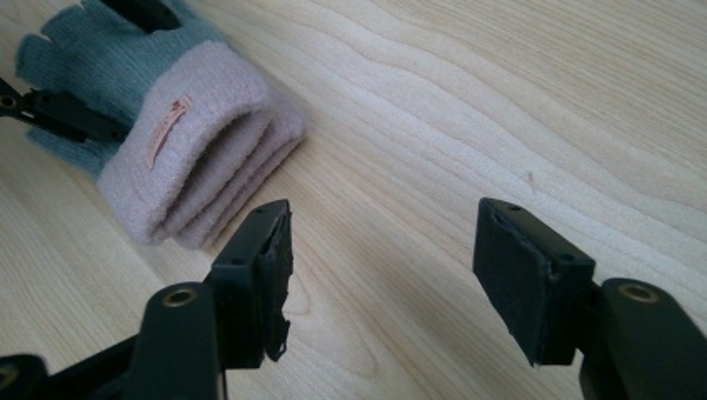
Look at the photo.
**How far away from the viewer does the spot at pixel (697, 122) sit, in cm?**
around 14.9 centimetres

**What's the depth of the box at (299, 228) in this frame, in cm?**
not visible

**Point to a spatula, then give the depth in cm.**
can't see any spatula

**Can you tell if the spot at pixel (289, 144) is closer to the camera than the knitted glove at (157, 125)?**
no

